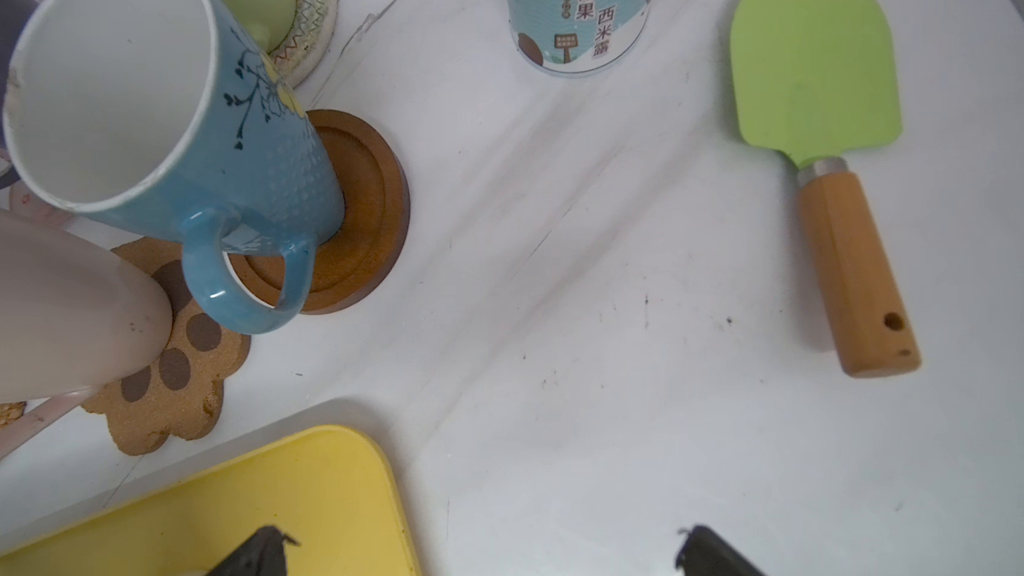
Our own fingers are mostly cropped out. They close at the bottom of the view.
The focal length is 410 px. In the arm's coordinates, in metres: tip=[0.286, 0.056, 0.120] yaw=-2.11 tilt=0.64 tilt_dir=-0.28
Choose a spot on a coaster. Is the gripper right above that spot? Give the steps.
Coaster: pixel (359, 254)
Going straight down, the gripper lands at: (516, 462)
Error right in the picture ≈ -0.081 m
Error up in the picture ≈ 0.101 m
Picture right, in the arm's axes = (cos(yaw), sin(yaw)) = (cos(-2.11), sin(-2.11)) = (-0.513, -0.858)
Picture up, in the arm's axes = (-sin(yaw), cos(yaw)) = (0.858, -0.513)
Move = error right × picture right + error up × picture up = -0.081 × (-0.513, -0.858) + 0.101 × (0.858, -0.513) = (0.128, 0.018) m
Target = tip + move = (0.286, 0.056) + (0.128, 0.018) = (0.414, 0.074) m
Distance to move = √(0.128² + 0.018²) = 0.129 m
Lined up (within 0.02 m)? 0.129 ≥ 0.02, so no
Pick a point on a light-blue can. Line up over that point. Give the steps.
Light-blue can: pixel (576, 20)
Going straight down, the gripper lands at: (516, 462)
Error right in the picture ≈ 0.035 m
Error up in the picture ≈ 0.187 m
Picture right, in the arm's axes = (cos(yaw), sin(yaw)) = (cos(-2.11), sin(-2.11)) = (-0.513, -0.858)
Picture up, in the arm's axes = (-sin(yaw), cos(yaw)) = (0.858, -0.513)
Move = error right × picture right + error up × picture up = 0.035 × (-0.513, -0.858) + 0.187 × (0.858, -0.513) = (0.142, -0.126) m
Target = tip + move = (0.286, 0.056) + (0.142, -0.126) = (0.428, -0.070) m
Distance to move = √(0.142² + (-0.126)²) = 0.190 m
Lined up before the move (within 0.02 m)? 0.190 ≥ 0.02, so no
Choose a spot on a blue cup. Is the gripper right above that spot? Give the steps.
Blue cup: pixel (194, 138)
Going straight down, the gripper lands at: (516, 462)
Error right in the picture ≈ -0.083 m
Error up in the picture ≈ 0.103 m
Picture right, in the arm's axes = (cos(yaw), sin(yaw)) = (cos(-2.11), sin(-2.11)) = (-0.513, -0.858)
Picture up, in the arm's axes = (-sin(yaw), cos(yaw)) = (0.858, -0.513)
Move = error right × picture right + error up × picture up = -0.083 × (-0.513, -0.858) + 0.103 × (0.858, -0.513) = (0.131, 0.018) m
Target = tip + move = (0.286, 0.056) + (0.131, 0.018) = (0.417, 0.074) m
Distance to move = √(0.131² + 0.018²) = 0.132 m
Lined up (within 0.02 m)? 0.132 ≥ 0.02, so no
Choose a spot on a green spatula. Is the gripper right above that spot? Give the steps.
Green spatula: pixel (814, 68)
Going straight down, the gripper lands at: (516, 462)
Error right in the picture ≈ 0.146 m
Error up in the picture ≈ 0.173 m
Picture right, in the arm's axes = (cos(yaw), sin(yaw)) = (cos(-2.11), sin(-2.11)) = (-0.513, -0.858)
Picture up, in the arm's axes = (-sin(yaw), cos(yaw)) = (0.858, -0.513)
Move = error right × picture right + error up × picture up = 0.146 × (-0.513, -0.858) + 0.173 × (0.858, -0.513) = (0.074, -0.214) m
Target = tip + move = (0.286, 0.056) + (0.074, -0.214) = (0.360, -0.158) m
Distance to move = √(0.074² + (-0.214)²) = 0.226 m
Lined up (within 0.02 m)? 0.226 ≥ 0.02, so no
